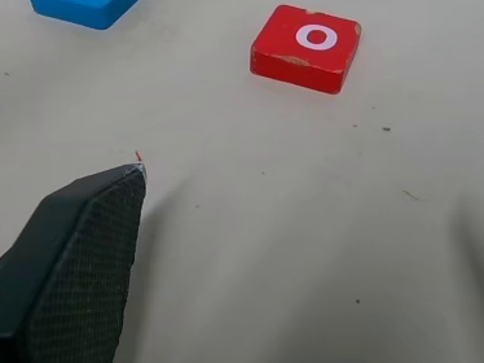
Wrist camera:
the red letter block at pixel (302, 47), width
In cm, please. ~3.0 centimeters
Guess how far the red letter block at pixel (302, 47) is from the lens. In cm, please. ~15.8 centimeters
